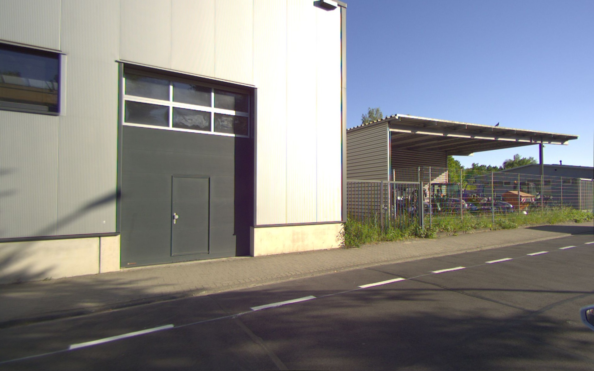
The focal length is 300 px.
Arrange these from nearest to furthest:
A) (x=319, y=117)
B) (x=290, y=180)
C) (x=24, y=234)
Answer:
(x=24, y=234), (x=290, y=180), (x=319, y=117)

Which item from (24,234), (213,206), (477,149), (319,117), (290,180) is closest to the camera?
(24,234)

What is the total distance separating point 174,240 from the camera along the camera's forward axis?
23.8 feet

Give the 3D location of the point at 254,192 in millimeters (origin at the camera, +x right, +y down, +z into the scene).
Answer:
(-1169, 122, 7933)

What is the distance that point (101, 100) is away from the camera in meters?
6.23

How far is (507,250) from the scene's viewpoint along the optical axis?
8412 mm

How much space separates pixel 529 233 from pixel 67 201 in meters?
15.5

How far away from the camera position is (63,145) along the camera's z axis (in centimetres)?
592

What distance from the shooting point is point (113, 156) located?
6.36m

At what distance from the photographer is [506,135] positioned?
19.5m

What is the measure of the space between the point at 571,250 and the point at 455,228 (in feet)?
14.8

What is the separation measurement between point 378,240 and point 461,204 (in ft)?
26.5

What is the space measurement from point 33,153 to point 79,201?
3.68 feet

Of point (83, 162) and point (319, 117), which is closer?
point (83, 162)

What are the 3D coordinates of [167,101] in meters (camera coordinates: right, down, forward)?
(-3.12, -1.95, 7.20)

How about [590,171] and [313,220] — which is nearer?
[313,220]

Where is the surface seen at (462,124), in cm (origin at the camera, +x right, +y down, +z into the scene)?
(852, -317, 1593)

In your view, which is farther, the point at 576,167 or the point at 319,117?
the point at 576,167

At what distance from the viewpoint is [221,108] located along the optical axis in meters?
7.86

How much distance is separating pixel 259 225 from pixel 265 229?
0.24 metres

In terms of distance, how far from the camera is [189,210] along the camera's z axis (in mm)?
7403

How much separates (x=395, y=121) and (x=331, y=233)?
7.84 m

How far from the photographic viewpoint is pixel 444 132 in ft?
52.8
